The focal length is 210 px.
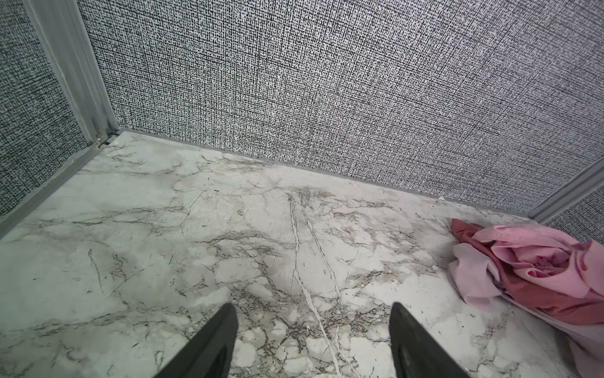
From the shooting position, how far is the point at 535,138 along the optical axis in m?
0.520

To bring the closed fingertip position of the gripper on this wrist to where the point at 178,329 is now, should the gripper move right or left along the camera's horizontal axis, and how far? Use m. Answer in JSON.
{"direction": "left", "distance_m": 0.145}

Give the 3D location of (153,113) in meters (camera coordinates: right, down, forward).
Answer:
(-0.322, -0.153, 0.430)

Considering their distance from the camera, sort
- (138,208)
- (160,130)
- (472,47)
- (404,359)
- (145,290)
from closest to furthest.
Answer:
(404,359)
(145,290)
(138,208)
(472,47)
(160,130)

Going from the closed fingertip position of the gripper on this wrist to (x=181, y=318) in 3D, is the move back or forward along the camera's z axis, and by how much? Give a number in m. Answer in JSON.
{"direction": "forward", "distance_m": 0.144}

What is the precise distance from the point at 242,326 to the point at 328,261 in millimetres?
153

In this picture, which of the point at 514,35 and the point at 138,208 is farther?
the point at 514,35

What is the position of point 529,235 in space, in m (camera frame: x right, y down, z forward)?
(0.396, 0.070, 0.381)

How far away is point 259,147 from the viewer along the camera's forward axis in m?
0.491

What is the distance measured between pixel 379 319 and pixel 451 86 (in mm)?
438

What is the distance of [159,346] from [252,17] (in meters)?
0.440

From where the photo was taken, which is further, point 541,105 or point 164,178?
point 541,105

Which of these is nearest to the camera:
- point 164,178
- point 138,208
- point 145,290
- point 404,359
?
point 404,359

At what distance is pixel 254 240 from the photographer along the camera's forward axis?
33.1 cm

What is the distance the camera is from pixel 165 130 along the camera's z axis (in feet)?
1.470

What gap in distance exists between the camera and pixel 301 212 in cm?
39.8

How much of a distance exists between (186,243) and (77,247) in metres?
0.117

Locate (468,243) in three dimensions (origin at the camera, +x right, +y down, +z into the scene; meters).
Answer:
(0.315, 0.093, 0.421)

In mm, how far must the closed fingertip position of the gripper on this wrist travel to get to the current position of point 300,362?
198

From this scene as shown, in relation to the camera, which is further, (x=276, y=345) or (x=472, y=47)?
(x=472, y=47)

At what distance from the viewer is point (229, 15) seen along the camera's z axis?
34.1 centimetres

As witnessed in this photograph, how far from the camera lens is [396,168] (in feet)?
1.820

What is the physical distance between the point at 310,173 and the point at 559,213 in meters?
0.780

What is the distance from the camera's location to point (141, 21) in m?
0.339

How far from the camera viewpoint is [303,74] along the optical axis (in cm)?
40.4

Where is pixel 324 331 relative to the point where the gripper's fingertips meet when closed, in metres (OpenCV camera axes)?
(0.019, 0.115, 0.179)

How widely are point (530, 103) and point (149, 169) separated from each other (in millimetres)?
781
